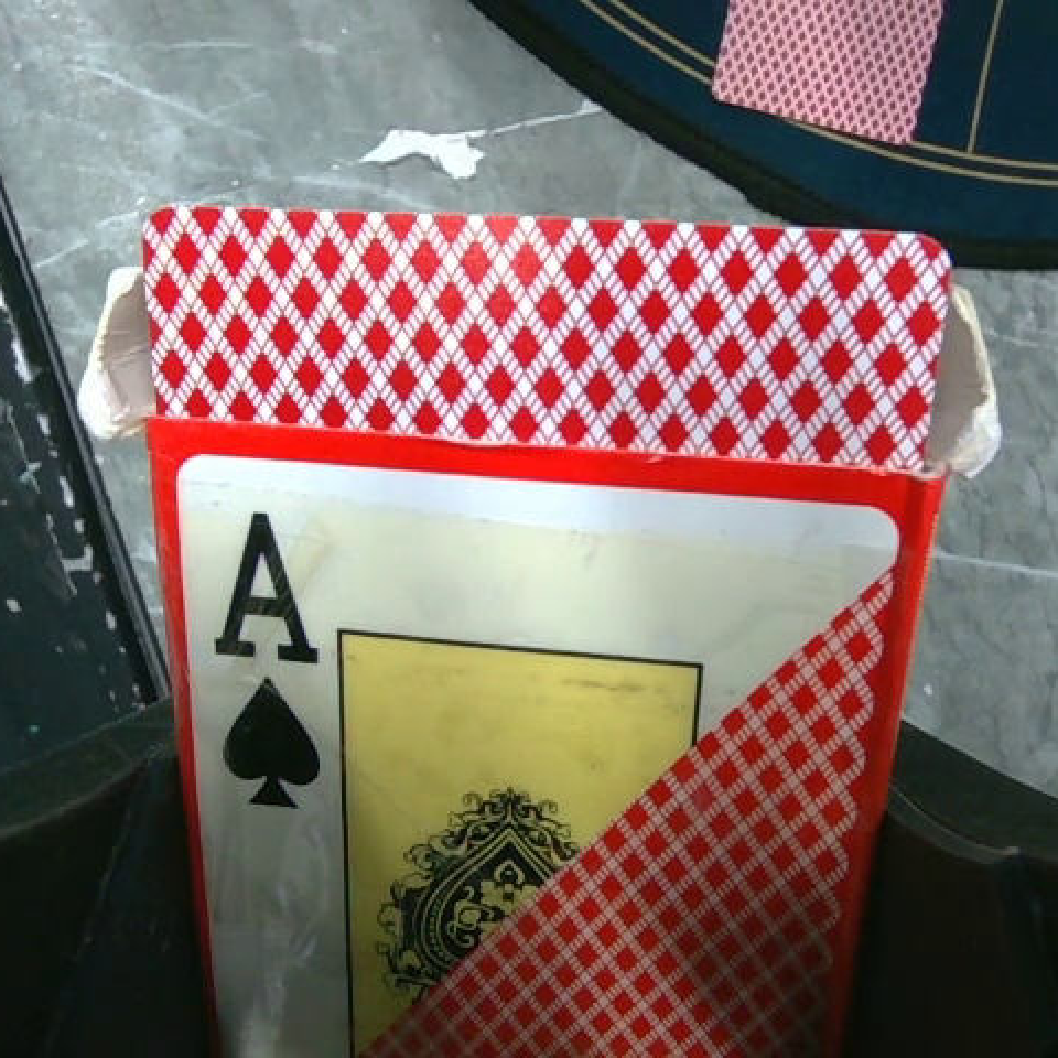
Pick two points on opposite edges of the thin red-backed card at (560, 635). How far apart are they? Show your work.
True size ≈ 6.3 cm
Edge pixels: (171, 630), (912, 641)
Size in pixels = √((912 - 171)² + (641 - 630)²) = 741 px
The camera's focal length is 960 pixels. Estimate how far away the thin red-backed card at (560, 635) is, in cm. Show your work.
Distance = focal length · true size / size in pixels = 960 · 6.3 / 741 = 8.2 cm
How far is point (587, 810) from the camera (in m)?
0.083
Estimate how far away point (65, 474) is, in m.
0.294
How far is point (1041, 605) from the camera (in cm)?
33.5
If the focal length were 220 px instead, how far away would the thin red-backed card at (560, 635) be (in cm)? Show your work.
Distance = focal length · true size / size in pixels = 220 · 6.3 / 741 = 1.9 cm
